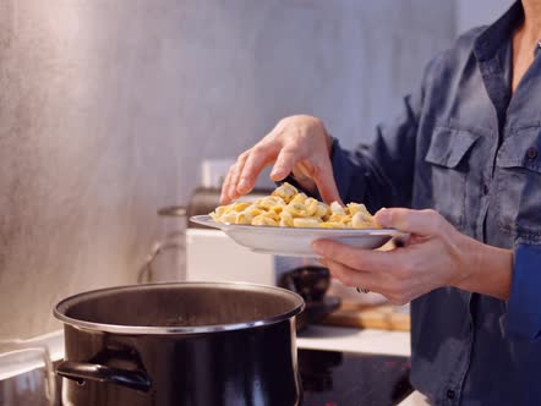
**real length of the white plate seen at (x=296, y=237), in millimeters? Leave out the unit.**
219

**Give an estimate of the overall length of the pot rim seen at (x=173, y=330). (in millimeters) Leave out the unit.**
271

